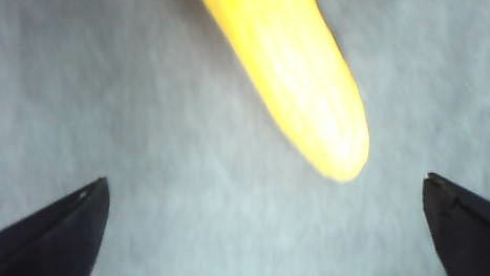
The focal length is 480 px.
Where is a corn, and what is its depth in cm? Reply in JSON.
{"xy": [271, 25], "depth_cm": 18.6}
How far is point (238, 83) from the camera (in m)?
0.226
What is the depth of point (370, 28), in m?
0.238
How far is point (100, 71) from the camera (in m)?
0.210
